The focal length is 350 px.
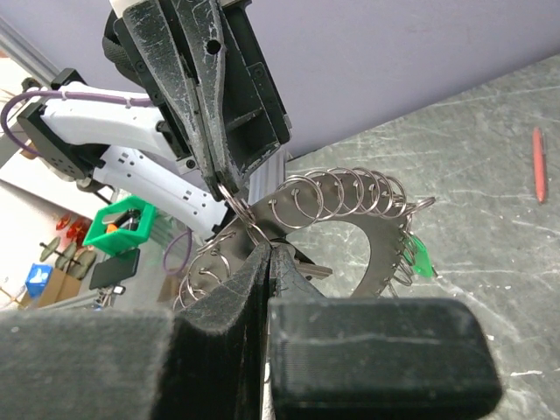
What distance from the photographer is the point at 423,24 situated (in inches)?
23.95

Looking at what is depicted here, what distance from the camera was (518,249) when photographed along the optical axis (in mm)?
459

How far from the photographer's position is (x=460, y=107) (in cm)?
65.3

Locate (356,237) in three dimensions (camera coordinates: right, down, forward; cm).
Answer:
(12.1, 5.2, 59.7)

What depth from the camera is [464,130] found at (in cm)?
61.7

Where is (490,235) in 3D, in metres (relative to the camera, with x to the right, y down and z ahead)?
(0.291, 0.040, 0.488)

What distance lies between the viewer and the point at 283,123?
217 mm

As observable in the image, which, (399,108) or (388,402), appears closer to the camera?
(388,402)

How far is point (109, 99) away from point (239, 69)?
25.3cm

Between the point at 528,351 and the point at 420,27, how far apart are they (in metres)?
0.539

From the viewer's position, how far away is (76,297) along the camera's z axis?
87.1 cm

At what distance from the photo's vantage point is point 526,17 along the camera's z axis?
1.969 ft

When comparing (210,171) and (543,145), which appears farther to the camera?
(543,145)

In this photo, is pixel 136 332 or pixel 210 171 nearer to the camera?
pixel 136 332

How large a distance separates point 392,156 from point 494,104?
199mm

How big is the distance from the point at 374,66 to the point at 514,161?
306mm

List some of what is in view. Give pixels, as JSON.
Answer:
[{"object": "key blade", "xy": [313, 270]}, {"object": "flat grey crescent", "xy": [386, 246]}, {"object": "green tag", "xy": [418, 259]}]

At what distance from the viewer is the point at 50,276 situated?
7.716 feet
